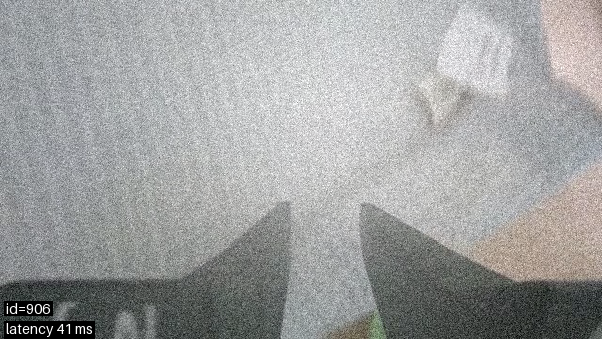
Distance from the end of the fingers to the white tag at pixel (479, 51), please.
about 12.3 cm
